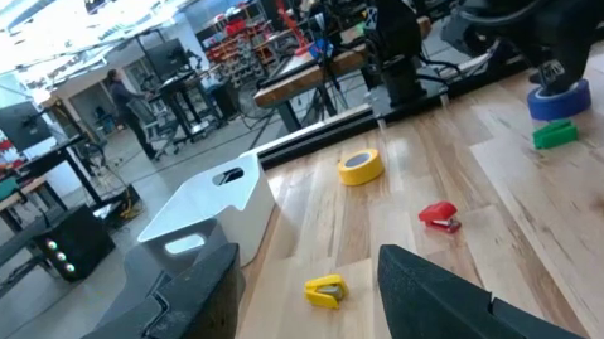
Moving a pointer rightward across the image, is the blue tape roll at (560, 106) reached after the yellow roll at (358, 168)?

yes

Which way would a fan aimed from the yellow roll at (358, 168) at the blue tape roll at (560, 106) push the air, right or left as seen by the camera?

right

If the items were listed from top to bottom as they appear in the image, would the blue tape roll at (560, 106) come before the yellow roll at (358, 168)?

yes

